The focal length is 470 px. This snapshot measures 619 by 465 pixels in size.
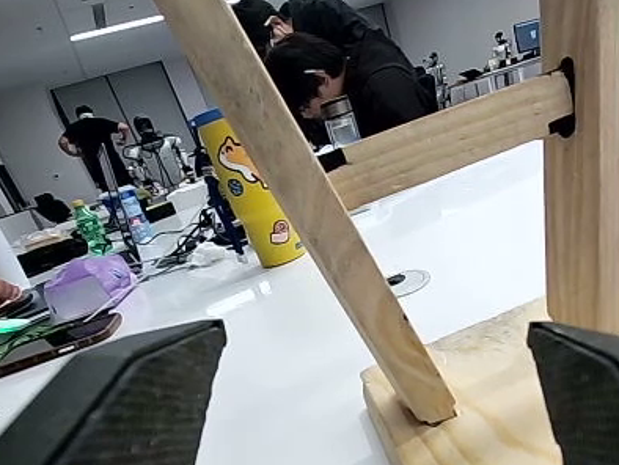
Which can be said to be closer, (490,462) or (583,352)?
(583,352)

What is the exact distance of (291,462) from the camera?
0.807 feet

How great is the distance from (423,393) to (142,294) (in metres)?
0.669

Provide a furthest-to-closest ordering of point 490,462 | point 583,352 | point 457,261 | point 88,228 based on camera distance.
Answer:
point 88,228 > point 457,261 > point 490,462 > point 583,352

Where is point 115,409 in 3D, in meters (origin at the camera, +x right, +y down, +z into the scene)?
(-0.025, 0.023, 0.063)

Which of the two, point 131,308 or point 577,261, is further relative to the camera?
point 131,308

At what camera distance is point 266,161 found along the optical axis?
0.573 ft

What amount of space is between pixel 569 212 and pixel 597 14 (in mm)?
78

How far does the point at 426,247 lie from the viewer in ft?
1.664

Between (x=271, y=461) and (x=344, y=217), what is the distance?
156mm

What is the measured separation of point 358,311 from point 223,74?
0.094m

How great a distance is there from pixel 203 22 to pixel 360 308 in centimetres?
10.9

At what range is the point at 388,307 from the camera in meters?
0.184

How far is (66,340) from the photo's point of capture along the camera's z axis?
64.2 cm

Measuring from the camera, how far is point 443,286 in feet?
1.292

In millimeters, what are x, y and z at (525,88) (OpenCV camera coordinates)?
(89, -59, 197)

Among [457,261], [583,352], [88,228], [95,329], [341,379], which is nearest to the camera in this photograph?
[583,352]

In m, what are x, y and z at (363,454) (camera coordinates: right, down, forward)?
(0.027, 0.113, 0.229)

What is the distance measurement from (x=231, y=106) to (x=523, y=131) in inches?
4.65

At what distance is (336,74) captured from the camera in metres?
1.554

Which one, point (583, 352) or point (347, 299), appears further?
point (347, 299)

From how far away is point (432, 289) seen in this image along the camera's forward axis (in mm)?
394

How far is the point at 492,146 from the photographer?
19.7 centimetres
